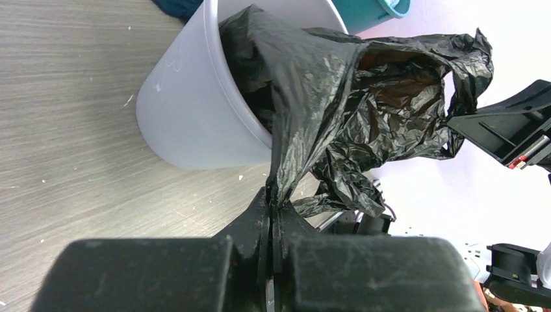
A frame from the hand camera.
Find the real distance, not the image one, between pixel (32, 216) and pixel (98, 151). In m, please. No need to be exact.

0.11 m or so.

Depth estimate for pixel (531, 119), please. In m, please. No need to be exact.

I'd say 0.32 m.

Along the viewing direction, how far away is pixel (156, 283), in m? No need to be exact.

Its depth is about 0.03 m.

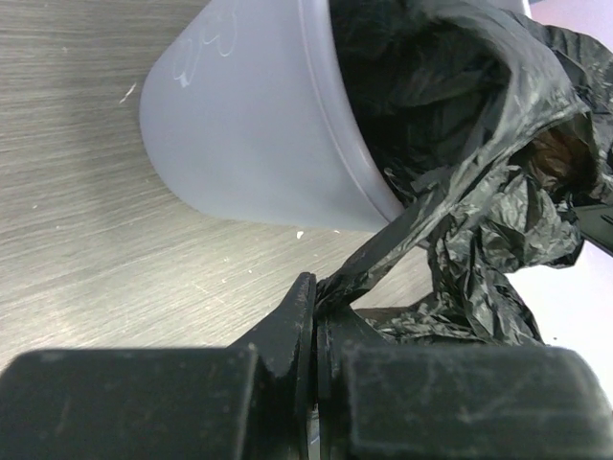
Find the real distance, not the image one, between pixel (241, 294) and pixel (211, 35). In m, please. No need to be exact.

0.28 m or so.

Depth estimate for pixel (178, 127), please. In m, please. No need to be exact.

I'd say 0.32 m.

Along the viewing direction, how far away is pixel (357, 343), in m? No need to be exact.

Its depth is about 0.08 m.

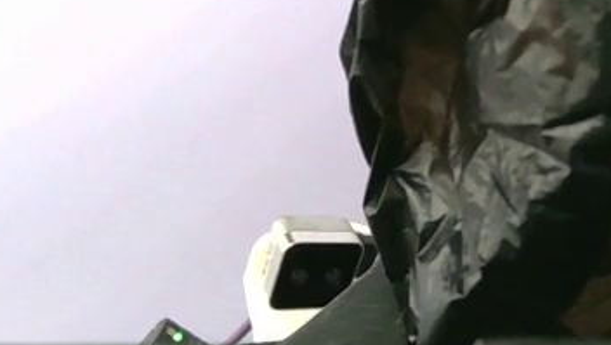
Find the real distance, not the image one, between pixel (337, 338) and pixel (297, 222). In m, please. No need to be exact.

0.29 m or so.

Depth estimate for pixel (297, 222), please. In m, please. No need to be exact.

I'd say 0.38 m.

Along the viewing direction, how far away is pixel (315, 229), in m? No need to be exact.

Its depth is about 0.37 m.

